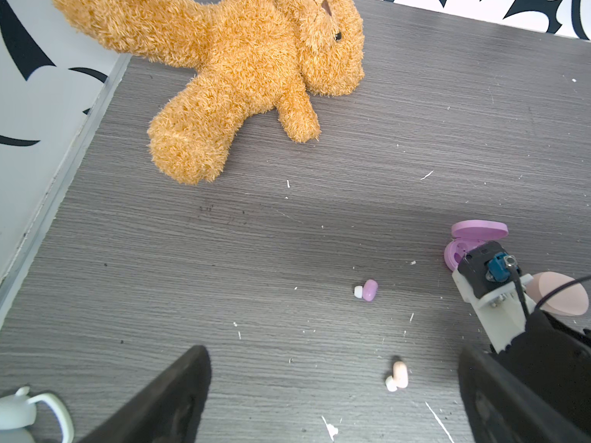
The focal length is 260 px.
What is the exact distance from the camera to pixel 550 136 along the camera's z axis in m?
0.350

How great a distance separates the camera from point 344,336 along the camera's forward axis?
0.273 metres

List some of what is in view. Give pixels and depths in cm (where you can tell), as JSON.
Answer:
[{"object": "peach earbud", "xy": [398, 373], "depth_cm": 24.7}, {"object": "white pot", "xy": [13, 420]}]

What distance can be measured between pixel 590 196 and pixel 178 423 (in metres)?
0.524

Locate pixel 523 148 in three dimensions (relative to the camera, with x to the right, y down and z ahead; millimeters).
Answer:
(346, -103, 342)

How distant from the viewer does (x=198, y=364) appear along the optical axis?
0.097m

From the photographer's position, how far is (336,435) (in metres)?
0.246

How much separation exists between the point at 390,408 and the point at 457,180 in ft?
0.893

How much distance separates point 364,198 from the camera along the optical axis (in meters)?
0.323

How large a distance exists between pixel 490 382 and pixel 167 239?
316 millimetres

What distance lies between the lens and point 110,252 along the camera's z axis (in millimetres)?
312

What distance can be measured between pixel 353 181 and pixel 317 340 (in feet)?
0.601

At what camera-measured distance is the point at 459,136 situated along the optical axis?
35.2 cm

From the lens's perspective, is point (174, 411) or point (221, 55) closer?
point (174, 411)

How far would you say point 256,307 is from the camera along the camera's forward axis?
28.6cm

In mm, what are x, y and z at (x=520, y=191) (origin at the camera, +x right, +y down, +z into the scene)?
(316, -39, 320)

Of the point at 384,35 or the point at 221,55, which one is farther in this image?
the point at 384,35
